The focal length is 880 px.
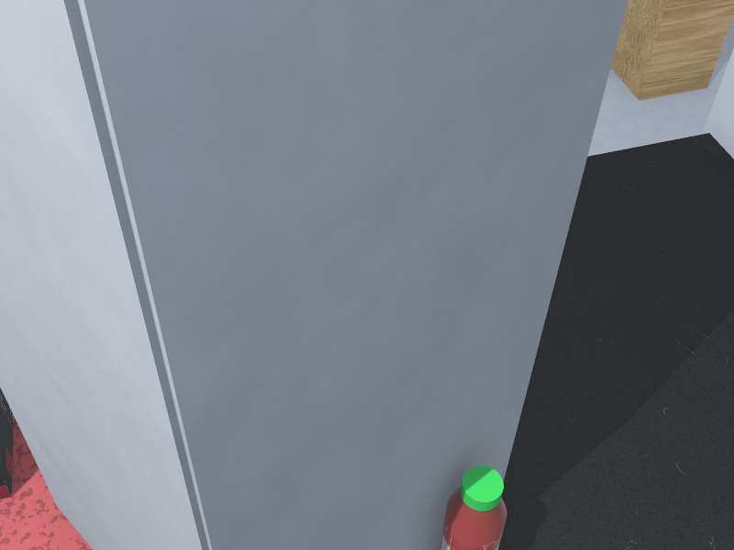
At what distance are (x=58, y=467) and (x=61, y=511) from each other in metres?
0.140

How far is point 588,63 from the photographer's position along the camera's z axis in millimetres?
442

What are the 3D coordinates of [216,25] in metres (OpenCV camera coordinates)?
(-0.043, -0.071, 0.249)

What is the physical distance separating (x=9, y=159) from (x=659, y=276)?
0.788 meters

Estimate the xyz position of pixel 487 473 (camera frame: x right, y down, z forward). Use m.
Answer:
(0.088, 0.145, 0.641)

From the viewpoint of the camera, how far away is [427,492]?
0.627m

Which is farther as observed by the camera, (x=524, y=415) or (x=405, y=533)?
(x=524, y=415)

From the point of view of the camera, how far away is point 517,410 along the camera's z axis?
2.245ft

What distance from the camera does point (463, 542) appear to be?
65.8 cm

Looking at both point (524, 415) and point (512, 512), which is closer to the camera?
point (512, 512)

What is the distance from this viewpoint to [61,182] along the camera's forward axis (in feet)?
0.945

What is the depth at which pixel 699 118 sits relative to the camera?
2.549 meters

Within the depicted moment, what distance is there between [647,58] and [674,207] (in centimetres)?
162.8

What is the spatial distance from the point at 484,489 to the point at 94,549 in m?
0.332

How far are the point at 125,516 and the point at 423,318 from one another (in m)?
0.228

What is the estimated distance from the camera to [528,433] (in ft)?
2.690

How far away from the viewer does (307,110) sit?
29.9 cm

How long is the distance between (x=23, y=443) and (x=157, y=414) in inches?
20.09

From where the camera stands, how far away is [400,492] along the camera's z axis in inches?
23.02

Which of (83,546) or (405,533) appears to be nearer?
(405,533)

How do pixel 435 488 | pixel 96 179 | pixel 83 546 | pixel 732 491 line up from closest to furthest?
pixel 96 179 → pixel 435 488 → pixel 83 546 → pixel 732 491

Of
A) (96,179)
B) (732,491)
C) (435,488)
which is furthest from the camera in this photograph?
(732,491)

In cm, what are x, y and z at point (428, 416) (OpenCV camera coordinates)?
(3.8, 8.8, 54.5)
